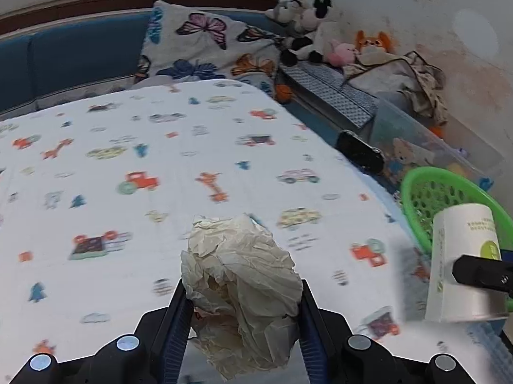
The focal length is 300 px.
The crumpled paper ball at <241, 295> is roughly 37 millimeters across.
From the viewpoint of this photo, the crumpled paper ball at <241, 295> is 91 millimeters away.
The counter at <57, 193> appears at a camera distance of 282 millimeters.
